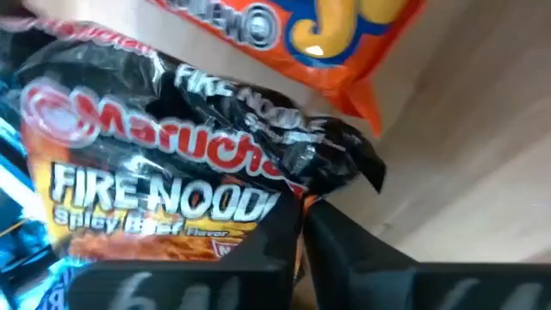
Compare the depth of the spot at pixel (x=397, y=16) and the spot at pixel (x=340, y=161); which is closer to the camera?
The spot at pixel (x=397, y=16).
